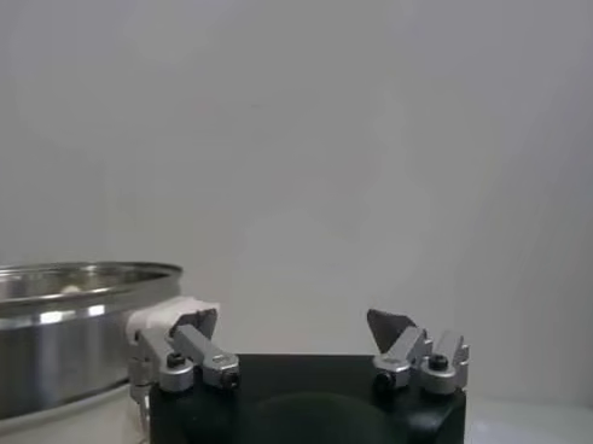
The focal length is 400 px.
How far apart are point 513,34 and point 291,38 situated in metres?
0.321

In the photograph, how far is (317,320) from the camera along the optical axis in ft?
2.074

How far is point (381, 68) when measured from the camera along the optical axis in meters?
0.614

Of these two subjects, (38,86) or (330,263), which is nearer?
(330,263)

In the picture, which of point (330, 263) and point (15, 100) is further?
point (15, 100)

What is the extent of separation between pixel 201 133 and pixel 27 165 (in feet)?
1.143

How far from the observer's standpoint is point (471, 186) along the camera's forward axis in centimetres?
59.7

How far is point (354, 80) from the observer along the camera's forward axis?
0.622m

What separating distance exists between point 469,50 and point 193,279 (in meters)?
0.553

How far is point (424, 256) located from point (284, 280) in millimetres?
217

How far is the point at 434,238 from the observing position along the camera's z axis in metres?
0.604

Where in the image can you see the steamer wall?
(17, 332)

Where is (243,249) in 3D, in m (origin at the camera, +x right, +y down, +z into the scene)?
(-0.089, 0.045, 0.657)

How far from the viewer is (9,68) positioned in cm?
71.5

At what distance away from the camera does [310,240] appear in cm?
63.7

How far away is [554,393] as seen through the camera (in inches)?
22.57

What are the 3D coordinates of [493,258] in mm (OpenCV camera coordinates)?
(283, 53, 590)
